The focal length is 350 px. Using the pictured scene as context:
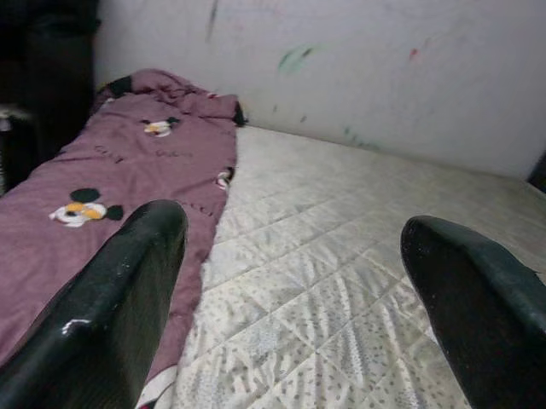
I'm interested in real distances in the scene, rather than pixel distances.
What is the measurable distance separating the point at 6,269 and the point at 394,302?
2.153ft

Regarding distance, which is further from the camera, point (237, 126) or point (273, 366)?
point (237, 126)

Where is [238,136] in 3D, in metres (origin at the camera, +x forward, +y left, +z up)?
(1.220, 0.127, 0.240)

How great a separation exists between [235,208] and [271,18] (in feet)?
2.479

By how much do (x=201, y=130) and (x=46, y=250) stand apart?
0.623 meters

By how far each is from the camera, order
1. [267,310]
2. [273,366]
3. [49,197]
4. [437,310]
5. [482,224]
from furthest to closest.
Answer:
[482,224] → [49,197] → [267,310] → [273,366] → [437,310]

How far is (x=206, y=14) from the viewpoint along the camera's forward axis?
1176mm

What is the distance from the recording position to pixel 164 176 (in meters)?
0.812

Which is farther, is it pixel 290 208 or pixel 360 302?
pixel 290 208

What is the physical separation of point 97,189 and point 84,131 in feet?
1.052

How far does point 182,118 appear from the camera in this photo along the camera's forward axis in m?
1.117

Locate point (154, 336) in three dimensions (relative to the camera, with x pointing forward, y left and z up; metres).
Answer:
(0.080, 0.028, -0.031)

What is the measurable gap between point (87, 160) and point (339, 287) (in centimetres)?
65.6

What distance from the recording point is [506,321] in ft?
0.199

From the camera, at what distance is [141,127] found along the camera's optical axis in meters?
1.006

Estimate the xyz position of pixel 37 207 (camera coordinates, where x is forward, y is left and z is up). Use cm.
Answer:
(65.4, 45.6, -0.7)

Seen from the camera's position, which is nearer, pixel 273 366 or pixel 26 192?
pixel 273 366

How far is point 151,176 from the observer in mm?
804

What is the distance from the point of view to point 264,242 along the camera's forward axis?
73.2 cm

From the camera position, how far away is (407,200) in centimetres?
105.7

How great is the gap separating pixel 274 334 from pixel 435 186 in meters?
0.926

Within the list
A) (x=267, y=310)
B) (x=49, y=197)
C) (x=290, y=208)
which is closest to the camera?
(x=267, y=310)

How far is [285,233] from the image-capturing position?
77.5cm
